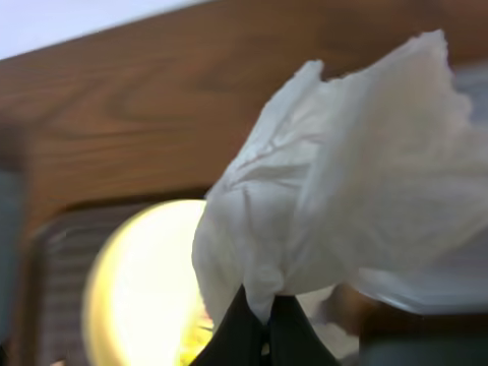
Prompt: how much sideways and how much vertical for the gripper to target the smooth round pale yellow plate at [146, 323]
Response: left 9.8 cm, down 16.1 cm

Prompt: Tell me how much farther the gripper must advance to line up with the smooth round pale yellow plate at [146, 323].
Response: 13.6 cm

